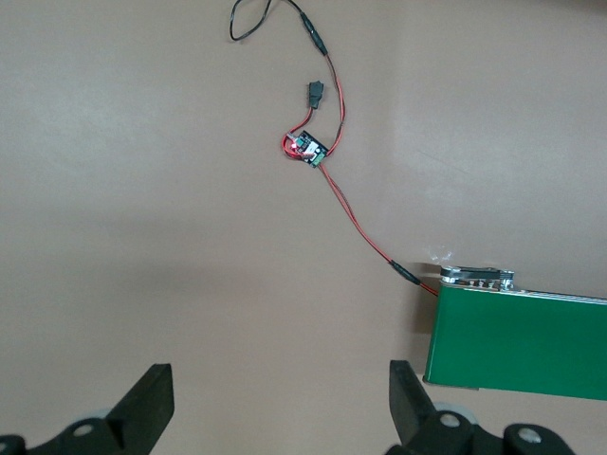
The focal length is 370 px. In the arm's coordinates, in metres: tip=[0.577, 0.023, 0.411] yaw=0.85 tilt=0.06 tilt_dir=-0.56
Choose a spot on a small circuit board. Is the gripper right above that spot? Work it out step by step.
Small circuit board: pixel (309, 150)
Spot straight below the gripper: (297, 232)
Error right in the image ≈ 0.022 m
Error up in the image ≈ 0.127 m
Image right, in the arm's axes = (cos(yaw), sin(yaw)) = (cos(0.85), sin(0.85)) = (0.660, 0.751)
Image up, in the arm's axes = (-sin(yaw), cos(yaw)) = (-0.751, 0.660)
Move = error right * image right + error up * image up = 0.022 * (0.660, 0.751) + 0.127 * (-0.751, 0.660) = (-0.081, 0.100) m
Target = tip + move = (0.577, 0.023) + (-0.081, 0.100) = (0.496, 0.123) m
Length of the move = sqrt((-0.081)^2 + 0.100^2) = 0.129 m
Lined up (within 0.02 m)? 0.129 >= 0.02, so no
